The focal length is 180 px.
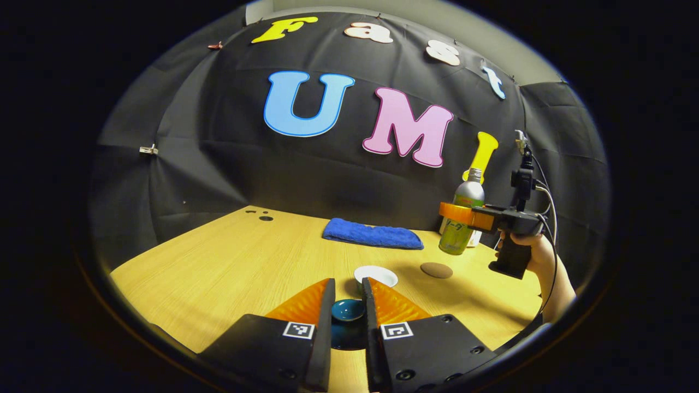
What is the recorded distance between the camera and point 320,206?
695 mm

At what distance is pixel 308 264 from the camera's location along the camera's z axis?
0.354 meters

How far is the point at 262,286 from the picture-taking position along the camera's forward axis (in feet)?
0.769

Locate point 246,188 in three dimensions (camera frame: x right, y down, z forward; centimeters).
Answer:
(-42.9, -5.2, 62.9)

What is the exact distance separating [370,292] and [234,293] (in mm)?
229

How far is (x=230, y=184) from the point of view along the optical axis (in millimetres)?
600

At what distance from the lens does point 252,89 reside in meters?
0.471

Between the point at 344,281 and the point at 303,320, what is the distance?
0.264 meters

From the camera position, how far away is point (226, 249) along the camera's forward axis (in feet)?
1.002

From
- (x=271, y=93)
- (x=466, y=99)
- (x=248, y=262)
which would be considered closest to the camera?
(x=248, y=262)

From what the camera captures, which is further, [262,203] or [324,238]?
[262,203]

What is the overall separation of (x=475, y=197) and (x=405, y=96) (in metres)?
0.571

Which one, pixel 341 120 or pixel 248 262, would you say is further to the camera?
pixel 341 120

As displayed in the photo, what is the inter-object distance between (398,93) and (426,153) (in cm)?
31.2

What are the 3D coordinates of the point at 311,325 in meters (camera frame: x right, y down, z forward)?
(-0.020, 0.075, 0.066)

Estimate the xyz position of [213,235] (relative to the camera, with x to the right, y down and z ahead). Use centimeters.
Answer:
(-35.9, 11.1, 34.6)

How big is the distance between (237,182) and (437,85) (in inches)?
40.64

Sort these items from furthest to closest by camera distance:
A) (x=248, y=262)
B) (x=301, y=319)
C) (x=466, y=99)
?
1. (x=466, y=99)
2. (x=248, y=262)
3. (x=301, y=319)

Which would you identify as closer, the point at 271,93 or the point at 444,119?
the point at 271,93

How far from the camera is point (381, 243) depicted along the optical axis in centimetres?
54.1

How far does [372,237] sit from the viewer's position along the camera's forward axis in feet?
1.850

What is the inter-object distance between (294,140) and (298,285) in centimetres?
54.4

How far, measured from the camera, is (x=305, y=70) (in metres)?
0.486
